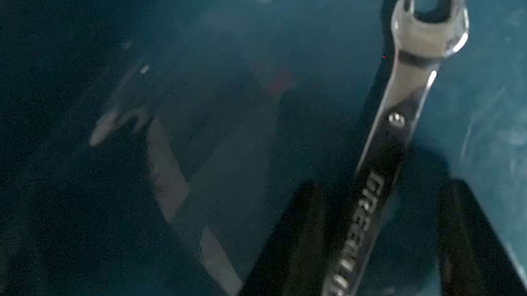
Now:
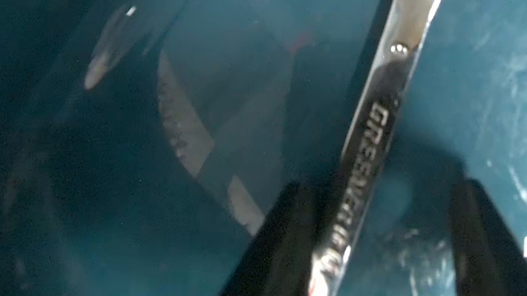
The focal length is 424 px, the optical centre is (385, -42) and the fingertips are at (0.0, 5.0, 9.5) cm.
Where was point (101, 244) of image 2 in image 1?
out of view
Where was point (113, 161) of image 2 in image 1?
[101, 224]
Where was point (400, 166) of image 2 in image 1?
[394, 239]
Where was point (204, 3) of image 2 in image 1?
[212, 62]
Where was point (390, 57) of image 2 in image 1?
[388, 126]
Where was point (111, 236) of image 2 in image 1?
out of view
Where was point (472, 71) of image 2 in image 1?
[471, 144]
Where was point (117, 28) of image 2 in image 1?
[129, 86]
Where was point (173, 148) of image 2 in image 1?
[158, 203]
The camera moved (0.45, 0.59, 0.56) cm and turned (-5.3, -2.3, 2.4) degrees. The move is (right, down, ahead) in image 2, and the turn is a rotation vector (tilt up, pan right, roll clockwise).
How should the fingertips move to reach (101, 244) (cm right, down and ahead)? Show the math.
Match in image 1: out of view, so can't triangulate
Estimated depth ≈ 9.8 cm
Right of the camera ≈ -6.6 cm
Down from the camera ≈ 6.2 cm
Offset = (right, down, depth) - fingertips = (-6.6, 6.2, 9.8) - (0.0, 5.0, 9.5) = (-6.6, 1.2, 0.3) cm
Is that point where the fingertips would close? no
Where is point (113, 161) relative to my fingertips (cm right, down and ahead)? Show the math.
Match in image 1: (101, 224)
Lens distortion: small
Corrected for the turn = (101, 224) rotated by (5.3, 2.3, -2.4) degrees = (148, 177)
Shift in x = 148 - 113 = 35 px
Pixels from centre = 148 - 385 = -237 px
Depth = (focal length · move right - pixels from centre · move ahead) / shift = (424 · 0.45 - (-237) · 0.56) / 35 = (190.8 - (-132.72)) / 35 = 323.52 / 35 = 9.2 cm
Right of the camera ≈ -6.0 cm
Down from the camera ≈ 4.2 cm
Offset = (right, down, depth) - fingertips = (-6.0, 4.2, 9.2) - (0.0, 5.0, 9.5) = (-6.0, -0.8, -0.3) cm
Is that point where the fingertips would close? no
